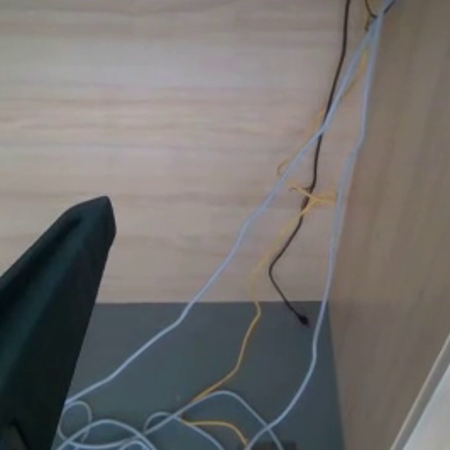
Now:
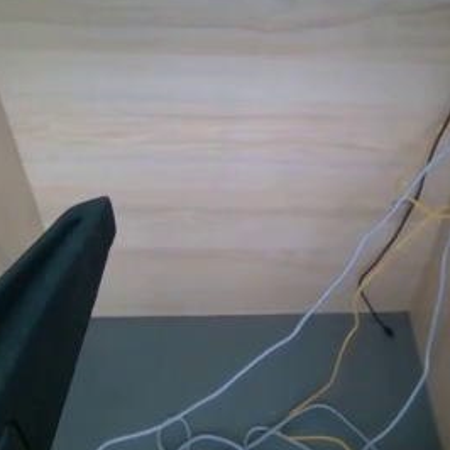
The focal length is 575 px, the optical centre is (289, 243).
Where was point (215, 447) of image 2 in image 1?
[114, 431]
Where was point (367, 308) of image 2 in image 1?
[279, 297]
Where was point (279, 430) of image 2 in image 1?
[180, 416]
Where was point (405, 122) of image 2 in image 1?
[287, 107]
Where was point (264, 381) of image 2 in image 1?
[171, 367]
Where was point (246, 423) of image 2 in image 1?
[147, 409]
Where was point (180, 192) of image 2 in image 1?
[74, 176]
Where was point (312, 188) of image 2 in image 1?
[206, 174]
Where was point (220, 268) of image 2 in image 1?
[128, 254]
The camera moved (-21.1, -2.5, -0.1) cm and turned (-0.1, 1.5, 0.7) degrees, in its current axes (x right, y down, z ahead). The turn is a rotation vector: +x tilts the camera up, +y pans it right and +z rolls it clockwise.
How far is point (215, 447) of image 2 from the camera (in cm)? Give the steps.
Match in image 1: (114, 431)
Lens distortion: small
Without the rotation = (114, 431) rotated by (0.1, -1.5, -0.7) degrees = (100, 434)
Parallax in x = 100 − 215 = -115 px
Pixels from centre = 100 − 289 = -189 px
Depth = (focal length × move right − pixels from centre × move ahead) / parallax = (575 × (-21.1) − (-189) × (-0.1)) / (-115) = (-12132.5 − 18.9) / (-115) = -12151.4 / (-115) = 105.7 cm
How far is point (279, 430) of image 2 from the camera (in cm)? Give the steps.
Match in image 1: (180, 416)
Lens distortion: small
Without the rotation = (180, 416) rotated by (0.1, -1.5, -0.7) degrees = (167, 417)
Parallax in x = 167 − 279 = -112 px
Pixels from centre = 167 − 289 = -122 px
Depth = (focal length × move right − pixels from centre × move ahead) / parallax = (575 × (-21.1) − (-122) × (-0.1)) / (-112) = (-12132.5 − 12.2) / (-112) = -12144.7 / (-112) = 108.4 cm
